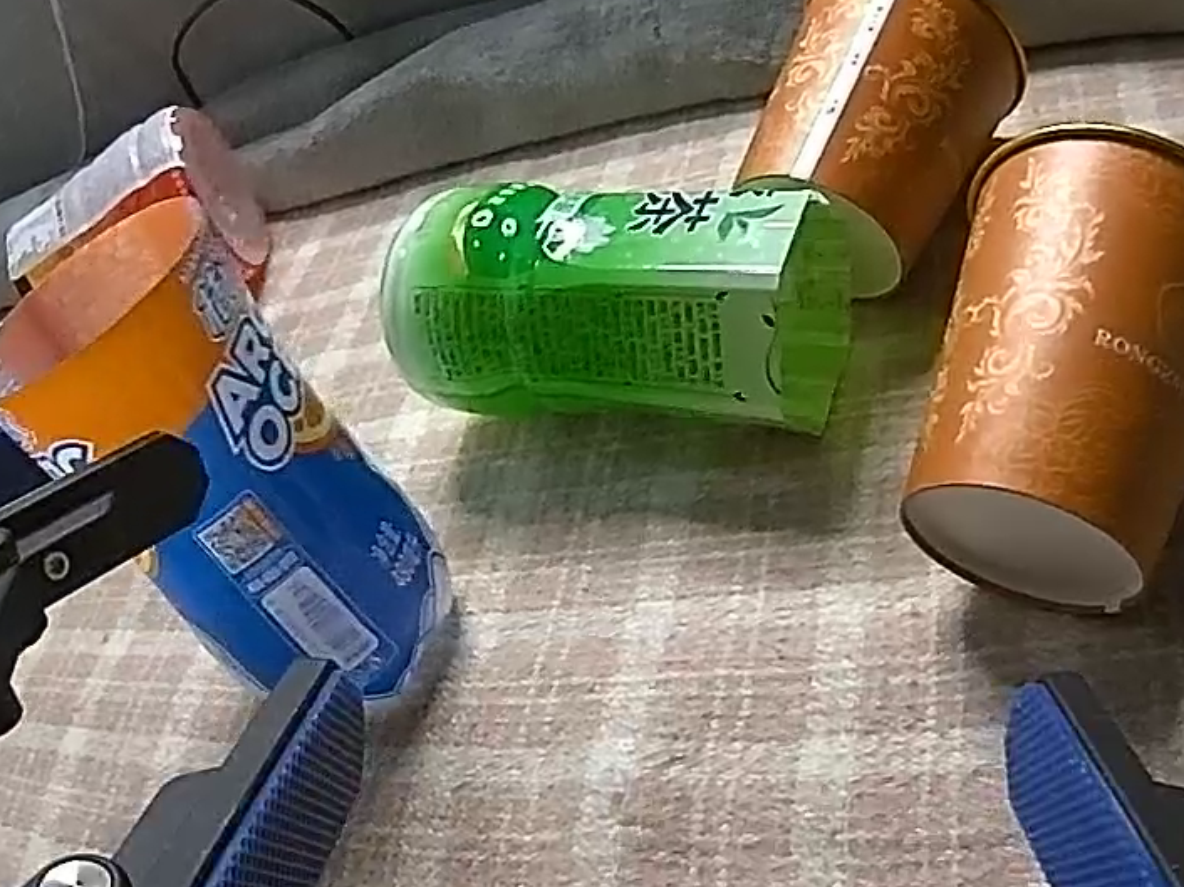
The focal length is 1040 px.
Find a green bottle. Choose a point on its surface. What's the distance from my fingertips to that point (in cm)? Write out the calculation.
Where the fingertips would meet: pixel (684, 695), depth ≈ 12.9 cm
Green bottle: pixel (524, 300), depth ≈ 25.5 cm
Ahead = object depth − fingertip depth = 25.5 − 12.9 = 12.6 cm
Right of the fingertips ≈ -3.9 cm
Down from the fingertips ≈ -6.4 cm
Straight-line distance = √(ahead² + right² + down²) = √(12.6² + (-3.9)² + (-6.4)²) = 14.7 cm
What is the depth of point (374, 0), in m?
0.418
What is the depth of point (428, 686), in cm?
25.2
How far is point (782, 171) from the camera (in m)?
0.257
